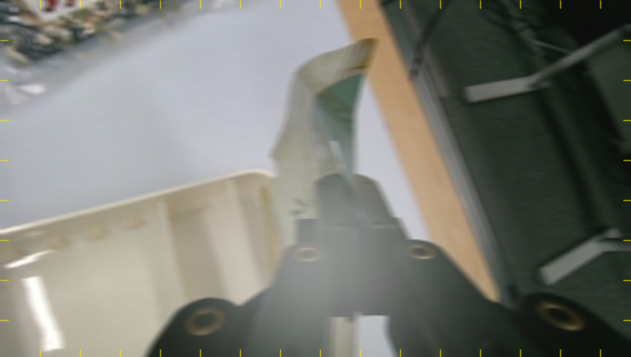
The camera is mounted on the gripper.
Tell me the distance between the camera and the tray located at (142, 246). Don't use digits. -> twenty-five centimetres
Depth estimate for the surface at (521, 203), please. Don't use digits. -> one hundred thirty-four centimetres
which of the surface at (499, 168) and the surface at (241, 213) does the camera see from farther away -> the surface at (499, 168)
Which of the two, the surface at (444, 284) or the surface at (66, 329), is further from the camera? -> the surface at (66, 329)
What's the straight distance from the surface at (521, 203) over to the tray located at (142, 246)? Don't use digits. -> one hundred forty-eight centimetres
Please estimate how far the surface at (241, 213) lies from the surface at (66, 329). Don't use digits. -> fifteen centimetres
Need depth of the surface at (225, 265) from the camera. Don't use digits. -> twenty-seven centimetres
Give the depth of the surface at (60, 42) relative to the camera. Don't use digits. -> twenty-six centimetres
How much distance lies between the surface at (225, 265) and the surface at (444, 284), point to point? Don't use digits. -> twenty-four centimetres
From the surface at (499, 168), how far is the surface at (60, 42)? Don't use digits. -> one hundred forty-six centimetres
